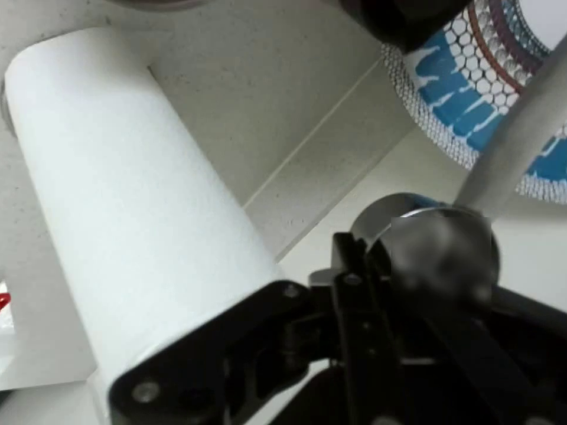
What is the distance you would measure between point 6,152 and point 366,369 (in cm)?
43.3

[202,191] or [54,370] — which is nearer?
[202,191]

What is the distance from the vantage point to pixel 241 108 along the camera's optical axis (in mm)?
523

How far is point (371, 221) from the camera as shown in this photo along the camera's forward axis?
6.08 inches

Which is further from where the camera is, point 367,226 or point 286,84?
point 286,84

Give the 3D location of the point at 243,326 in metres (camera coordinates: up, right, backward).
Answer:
(-0.027, -0.010, -0.104)

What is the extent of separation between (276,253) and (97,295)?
39.2cm

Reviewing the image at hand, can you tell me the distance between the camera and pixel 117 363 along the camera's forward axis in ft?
0.735

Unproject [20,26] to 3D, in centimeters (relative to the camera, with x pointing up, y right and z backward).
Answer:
(14.6, -20.7, -33.8)

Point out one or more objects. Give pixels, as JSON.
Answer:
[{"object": "long flat handle", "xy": [538, 117]}, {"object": "silver cup", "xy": [471, 248]}]

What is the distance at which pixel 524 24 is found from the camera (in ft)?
1.348

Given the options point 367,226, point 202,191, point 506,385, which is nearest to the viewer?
point 506,385

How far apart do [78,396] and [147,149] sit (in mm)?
698

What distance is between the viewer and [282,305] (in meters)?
0.113

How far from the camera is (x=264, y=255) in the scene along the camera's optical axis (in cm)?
27.0

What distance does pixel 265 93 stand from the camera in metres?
0.525

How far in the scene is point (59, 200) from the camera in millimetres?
284
